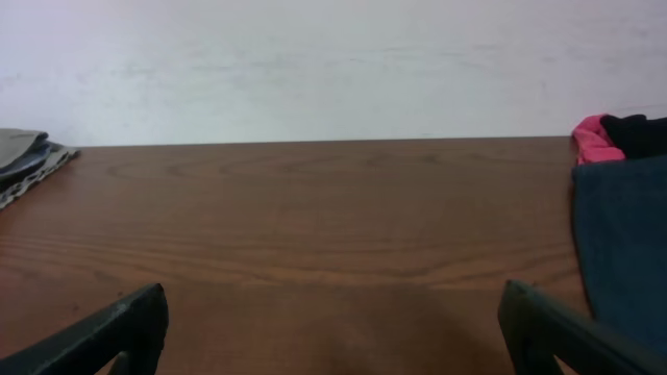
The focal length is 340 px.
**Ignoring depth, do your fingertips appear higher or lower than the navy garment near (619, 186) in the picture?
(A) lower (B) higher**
(A)

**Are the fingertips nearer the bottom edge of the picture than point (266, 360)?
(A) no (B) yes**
(A)

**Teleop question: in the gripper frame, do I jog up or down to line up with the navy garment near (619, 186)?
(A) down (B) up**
(A)

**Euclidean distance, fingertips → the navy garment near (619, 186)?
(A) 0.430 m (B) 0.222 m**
(A)

